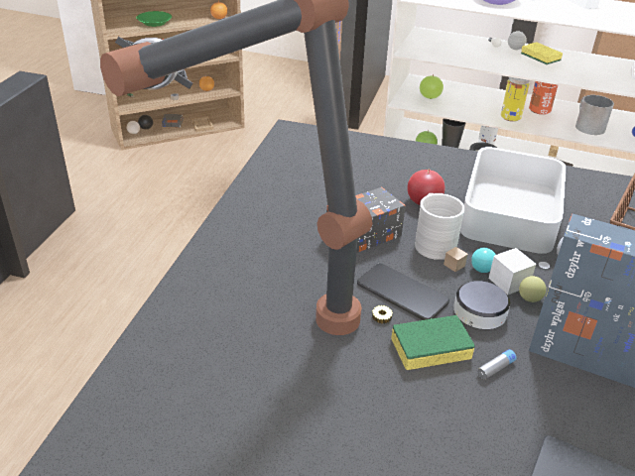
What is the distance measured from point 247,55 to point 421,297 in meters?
3.00

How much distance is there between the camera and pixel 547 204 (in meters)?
1.37

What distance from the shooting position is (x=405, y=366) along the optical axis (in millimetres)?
1006

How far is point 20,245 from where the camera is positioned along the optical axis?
2199 mm

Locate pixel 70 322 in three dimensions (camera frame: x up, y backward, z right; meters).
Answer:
(-0.260, -2.102, -0.755)

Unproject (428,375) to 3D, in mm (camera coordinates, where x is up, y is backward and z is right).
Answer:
(-200, -1000, 161)

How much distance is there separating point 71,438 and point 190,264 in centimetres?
37.9

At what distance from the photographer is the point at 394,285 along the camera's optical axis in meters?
1.15

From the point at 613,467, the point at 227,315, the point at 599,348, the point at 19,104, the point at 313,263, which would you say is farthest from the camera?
the point at 19,104

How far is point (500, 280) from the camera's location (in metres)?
1.16

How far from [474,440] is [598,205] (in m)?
0.68

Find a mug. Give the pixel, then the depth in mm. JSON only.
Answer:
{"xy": [439, 229], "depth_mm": 1182}

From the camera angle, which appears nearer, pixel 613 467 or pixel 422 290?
pixel 613 467

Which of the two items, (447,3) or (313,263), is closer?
(313,263)

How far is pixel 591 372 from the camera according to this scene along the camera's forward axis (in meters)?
1.01

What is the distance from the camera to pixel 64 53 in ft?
12.41

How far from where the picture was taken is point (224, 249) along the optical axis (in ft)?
4.01

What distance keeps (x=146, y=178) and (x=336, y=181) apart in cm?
199.3
